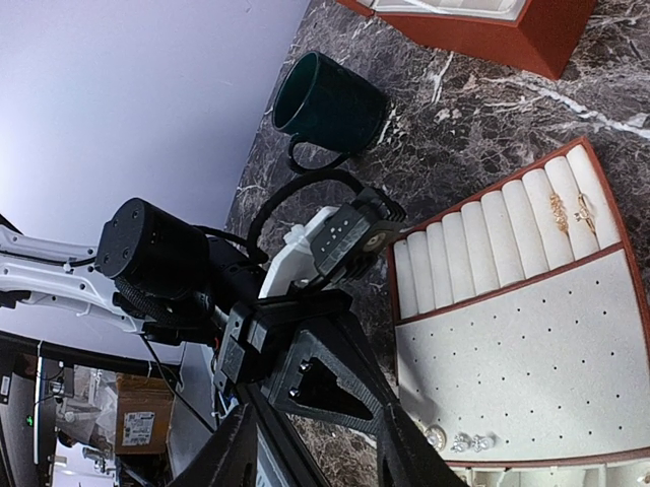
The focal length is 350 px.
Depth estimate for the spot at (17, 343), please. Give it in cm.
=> It's roughly 57.9 cm from the lens.
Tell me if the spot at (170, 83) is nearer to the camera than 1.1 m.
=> yes
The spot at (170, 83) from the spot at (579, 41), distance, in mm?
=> 691 mm
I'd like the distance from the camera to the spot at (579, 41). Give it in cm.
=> Roughly 15.5 cm.
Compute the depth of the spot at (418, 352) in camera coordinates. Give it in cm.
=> That's 20.0 cm.
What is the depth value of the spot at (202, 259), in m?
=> About 0.229 m from the camera.
